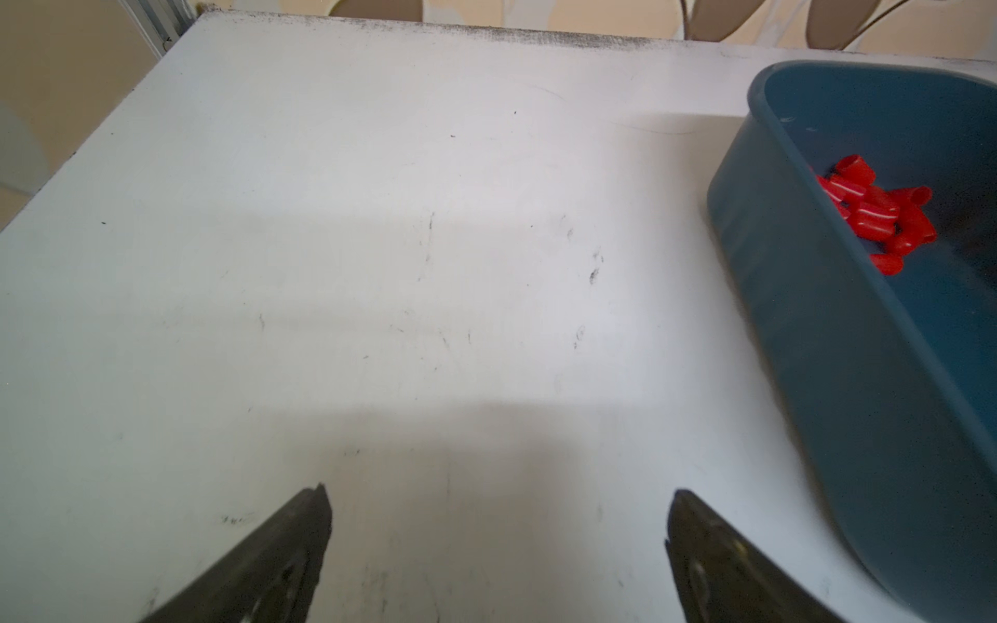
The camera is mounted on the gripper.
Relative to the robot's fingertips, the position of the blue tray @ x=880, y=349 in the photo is higher.
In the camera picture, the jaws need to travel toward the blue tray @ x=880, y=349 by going up.
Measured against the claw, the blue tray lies right.
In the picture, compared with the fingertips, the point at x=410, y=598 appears lower.
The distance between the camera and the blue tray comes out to 11.3cm.
